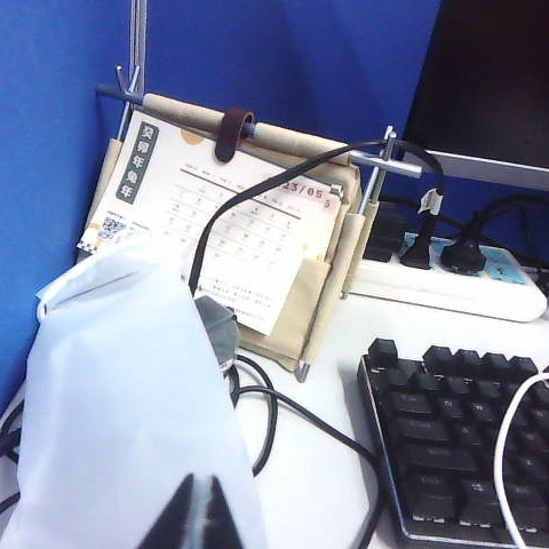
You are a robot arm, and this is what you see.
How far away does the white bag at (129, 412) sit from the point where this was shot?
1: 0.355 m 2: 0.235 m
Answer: 2
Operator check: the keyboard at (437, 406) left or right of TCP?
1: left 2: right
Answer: 2
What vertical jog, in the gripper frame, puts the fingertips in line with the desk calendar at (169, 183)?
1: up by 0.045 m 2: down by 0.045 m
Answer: 2
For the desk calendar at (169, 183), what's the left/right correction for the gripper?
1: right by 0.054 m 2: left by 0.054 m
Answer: 2
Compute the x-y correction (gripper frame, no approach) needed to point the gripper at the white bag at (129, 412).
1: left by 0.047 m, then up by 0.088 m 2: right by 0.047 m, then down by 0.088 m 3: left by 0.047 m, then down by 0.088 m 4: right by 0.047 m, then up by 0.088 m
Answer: 3
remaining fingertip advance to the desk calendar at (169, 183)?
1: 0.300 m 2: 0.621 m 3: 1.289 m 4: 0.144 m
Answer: 1
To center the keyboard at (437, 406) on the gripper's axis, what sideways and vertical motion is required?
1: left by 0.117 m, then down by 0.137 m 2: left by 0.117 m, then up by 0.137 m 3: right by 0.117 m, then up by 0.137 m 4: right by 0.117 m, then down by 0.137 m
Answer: 4
